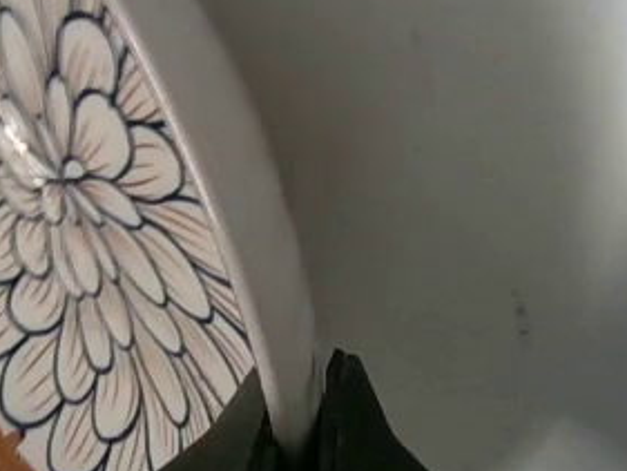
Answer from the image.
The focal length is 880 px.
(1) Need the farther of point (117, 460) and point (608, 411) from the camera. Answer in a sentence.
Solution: The more distant is point (117, 460).
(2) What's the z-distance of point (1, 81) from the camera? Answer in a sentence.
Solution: The camera is 7.8 inches from point (1, 81).
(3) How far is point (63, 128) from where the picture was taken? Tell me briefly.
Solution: 7.5 inches or so.
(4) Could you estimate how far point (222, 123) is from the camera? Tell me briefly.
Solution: Approximately 4.5 inches.
